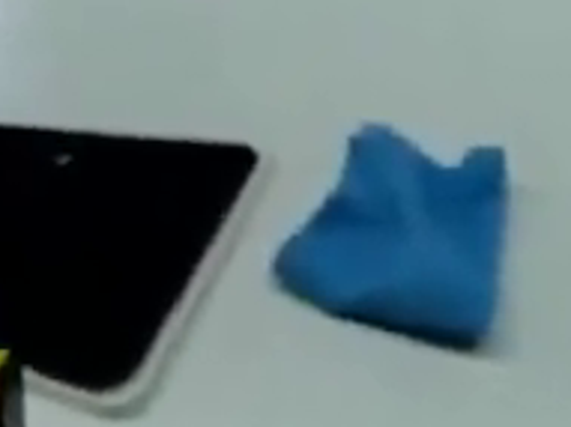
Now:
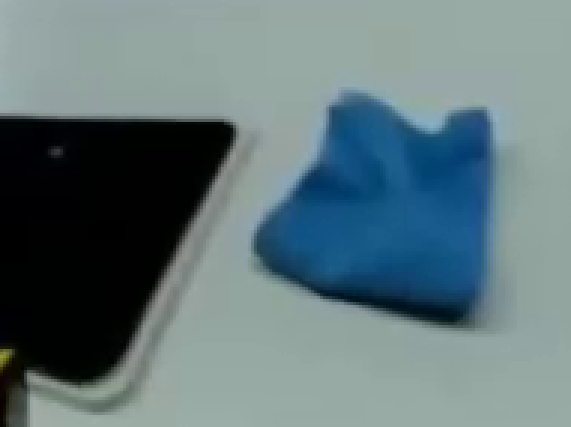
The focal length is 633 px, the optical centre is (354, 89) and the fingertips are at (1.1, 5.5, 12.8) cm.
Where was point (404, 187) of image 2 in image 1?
[420, 218]
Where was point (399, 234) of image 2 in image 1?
[414, 263]
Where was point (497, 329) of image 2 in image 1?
[508, 358]
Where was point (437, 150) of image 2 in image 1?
[454, 185]
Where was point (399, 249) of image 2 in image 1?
[413, 277]
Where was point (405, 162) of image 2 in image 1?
[422, 195]
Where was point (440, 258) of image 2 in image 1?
[453, 287]
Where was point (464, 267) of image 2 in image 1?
[477, 297]
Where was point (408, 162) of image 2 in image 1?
[425, 195]
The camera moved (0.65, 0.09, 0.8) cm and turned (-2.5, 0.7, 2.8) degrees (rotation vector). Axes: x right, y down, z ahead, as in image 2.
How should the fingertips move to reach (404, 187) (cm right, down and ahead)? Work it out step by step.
Same point in image 1: (420, 218)
Lens distortion: too large to triangulate
Estimated depth ~ 24.7 cm
Right of the camera = (x - centre x) * depth / focal length = (404 - 354) * 24.7 / 633 = 2.0 cm
Down from the camera = (y - centre y) * depth / focal length = (187 - 89) * 24.7 / 633 = 3.8 cm
From the fingertips = (right, down, depth) - fingertips = (2.0, 3.8, 24.7) - (1.1, 5.5, 12.8) = (0.9, -1.7, 11.9) cm
Between the fingers? no
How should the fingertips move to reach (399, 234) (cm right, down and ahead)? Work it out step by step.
Same point in image 1: (414, 263)
Lens distortion: too large to triangulate
Estimated depth ~ 22.6 cm
Right of the camera = (x - centre x) * depth / focal length = (399 - 354) * 22.6 / 633 = 1.6 cm
Down from the camera = (y - centre y) * depth / focal length = (234 - 89) * 22.6 / 633 = 5.2 cm
From the fingertips = (right, down, depth) - fingertips = (1.6, 5.2, 22.6) - (1.1, 5.5, 12.8) = (0.5, -0.3, 9.8) cm
Between the fingers? no
